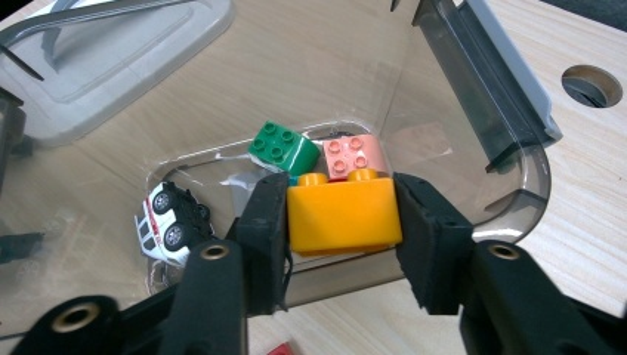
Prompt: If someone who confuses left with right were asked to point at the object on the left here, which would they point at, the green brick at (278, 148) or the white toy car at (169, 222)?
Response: The green brick

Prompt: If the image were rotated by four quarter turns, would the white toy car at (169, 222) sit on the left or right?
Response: Left

